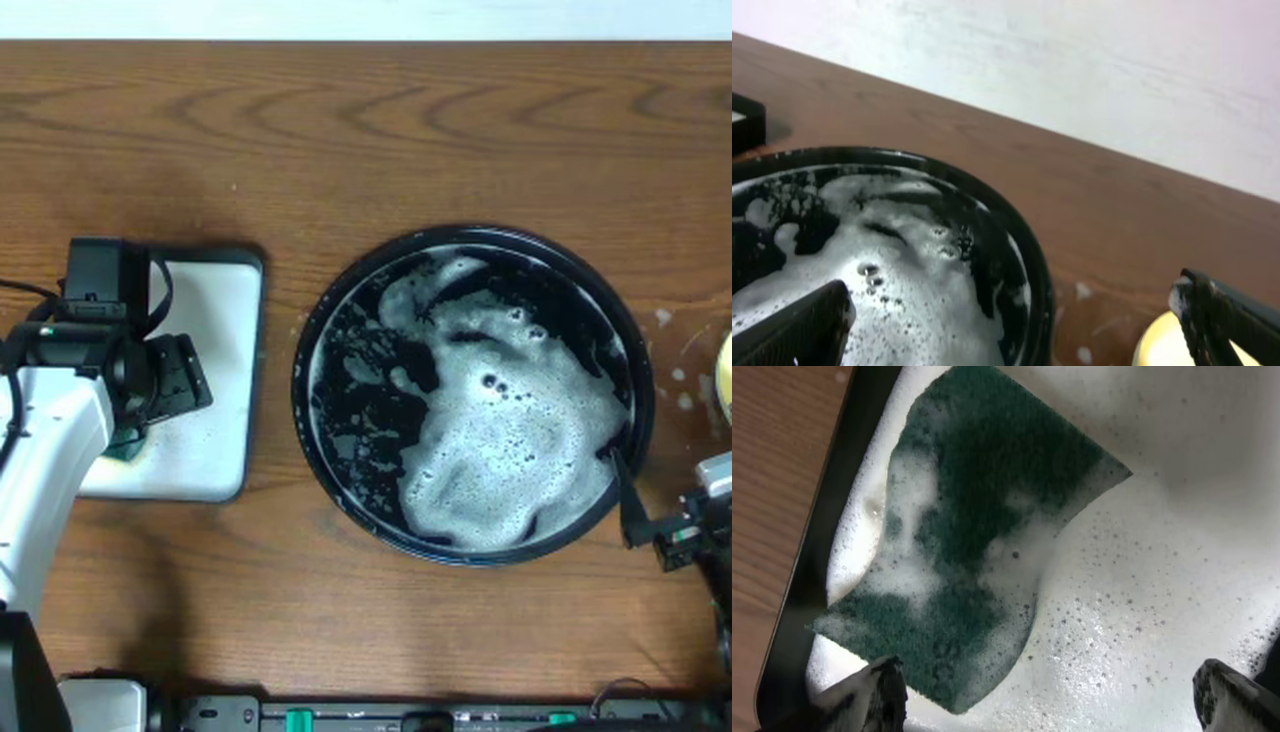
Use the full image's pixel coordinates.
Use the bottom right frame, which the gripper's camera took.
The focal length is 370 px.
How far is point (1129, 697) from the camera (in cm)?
17.3
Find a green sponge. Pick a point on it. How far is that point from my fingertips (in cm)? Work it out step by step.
Where the fingertips would meet: pixel (1045, 678), depth ≈ 9.5 cm
Green sponge: pixel (968, 547), depth ≈ 13.9 cm
Ahead = object depth - fingertip depth = 13.9 - 9.5 = 4.4 cm
Right of the fingertips ≈ -2.9 cm
Down from the fingertips ≈ -3.4 cm
Straight-line distance = sqrt(ahead^2 + right^2 + down^2) = sqrt(4.4^2 + (-2.9)^2 + (-3.4)^2) = 6.3 cm
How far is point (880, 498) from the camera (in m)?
0.162
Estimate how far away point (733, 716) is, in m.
0.189
